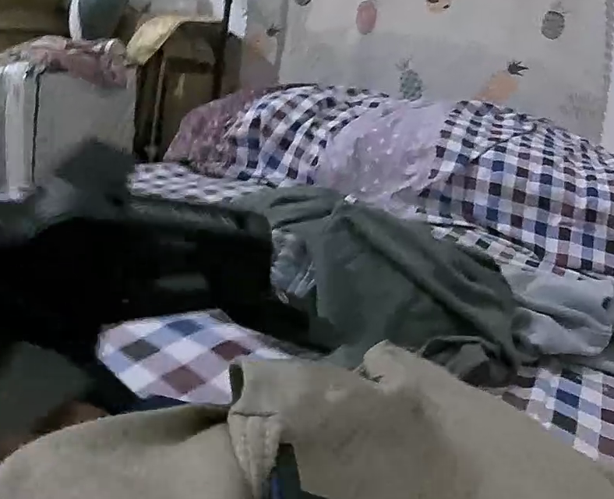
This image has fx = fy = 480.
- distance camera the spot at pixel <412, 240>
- about 42.1 centimeters
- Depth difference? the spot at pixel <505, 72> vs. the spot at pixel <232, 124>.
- about 18.5 centimeters
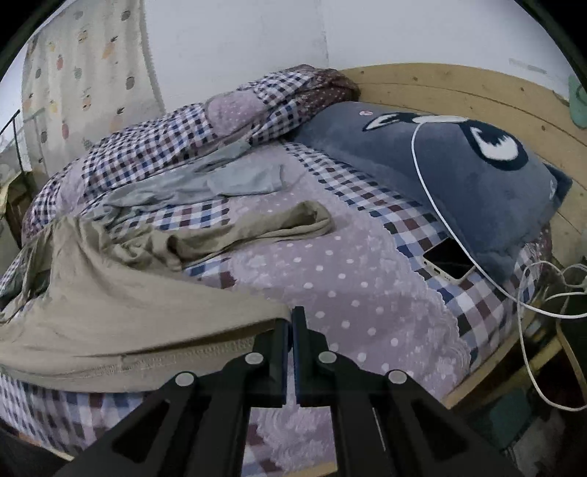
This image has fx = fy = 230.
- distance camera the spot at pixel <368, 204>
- about 43.4 centimeters
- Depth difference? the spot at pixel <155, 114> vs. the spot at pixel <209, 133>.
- about 20.9 centimeters
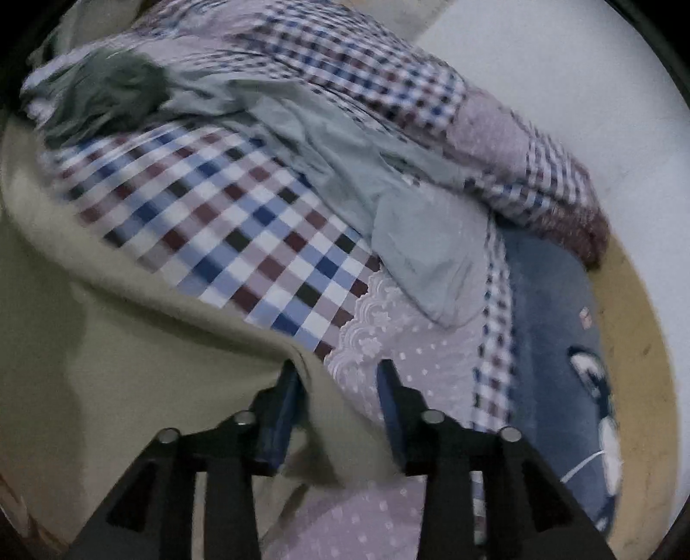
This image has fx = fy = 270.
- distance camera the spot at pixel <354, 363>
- about 27.3 centimeters
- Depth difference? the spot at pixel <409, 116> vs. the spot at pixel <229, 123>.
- about 22.2 centimeters
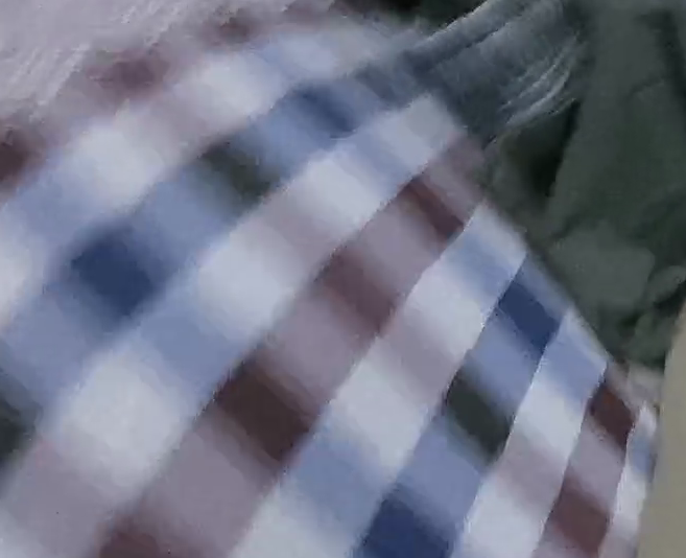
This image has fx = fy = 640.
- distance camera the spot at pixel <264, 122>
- about 19.9 centimeters
